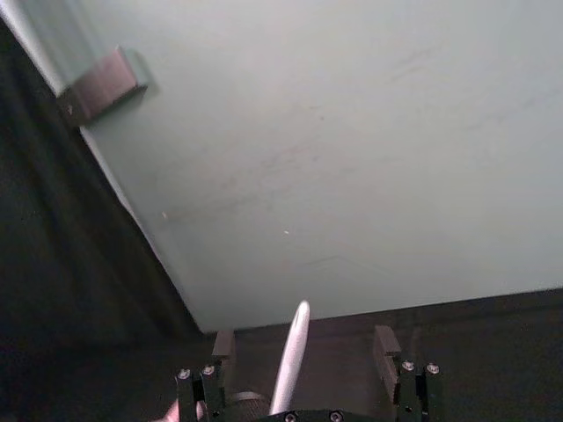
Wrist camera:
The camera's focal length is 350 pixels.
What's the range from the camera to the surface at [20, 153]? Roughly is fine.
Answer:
84 cm
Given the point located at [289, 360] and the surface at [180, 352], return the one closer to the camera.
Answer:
The point located at [289, 360]
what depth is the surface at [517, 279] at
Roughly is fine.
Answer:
68 cm
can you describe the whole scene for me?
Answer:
a pale grey-green flat surface fills most of the view, with a dark block near its left edge and black fabric along the left side. at the bottom, a black gripper has its two jaws apart, with a slim whitish pointed object between them. the area beyond the surface's lower edge is dark.
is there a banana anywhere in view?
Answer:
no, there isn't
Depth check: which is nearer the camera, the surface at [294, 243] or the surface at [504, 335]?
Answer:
The surface at [504, 335]
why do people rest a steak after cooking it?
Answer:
resting helps the meat hold on to its juices when you cut it.
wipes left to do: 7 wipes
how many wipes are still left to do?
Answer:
there are 7 wipes left to do.
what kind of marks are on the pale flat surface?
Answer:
faint smudges and scuffs
